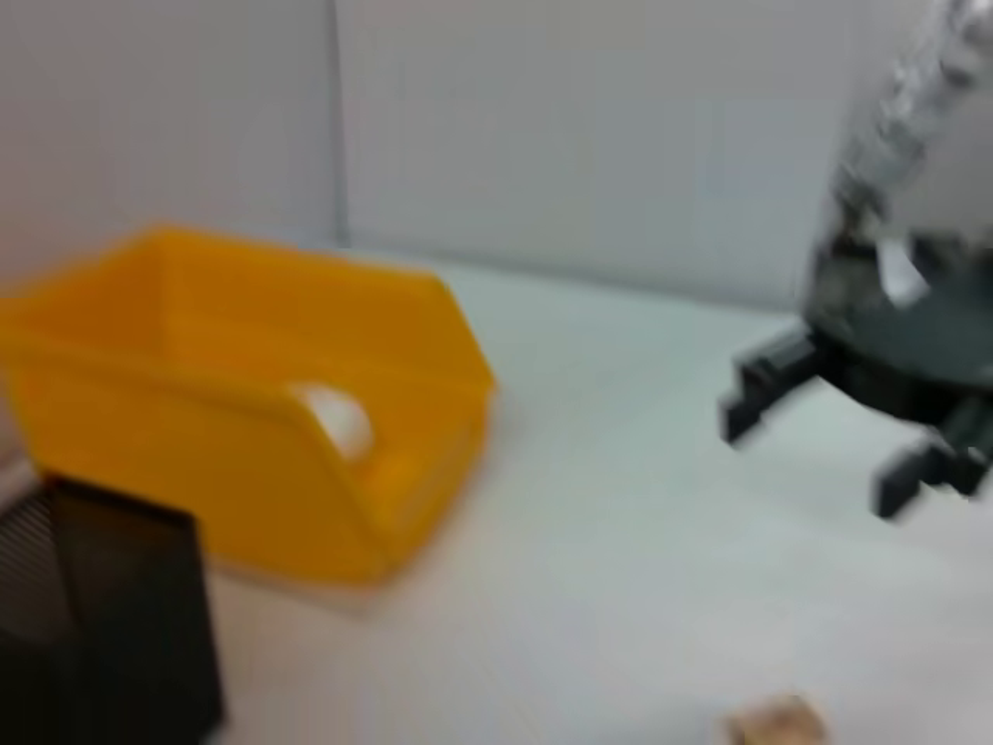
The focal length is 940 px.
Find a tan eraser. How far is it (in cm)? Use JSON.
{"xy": [778, 720], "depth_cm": 38.1}
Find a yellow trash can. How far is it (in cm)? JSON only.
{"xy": [217, 388], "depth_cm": 39.7}
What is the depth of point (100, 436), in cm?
45.2
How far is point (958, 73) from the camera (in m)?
1.609
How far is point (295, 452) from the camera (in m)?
0.403
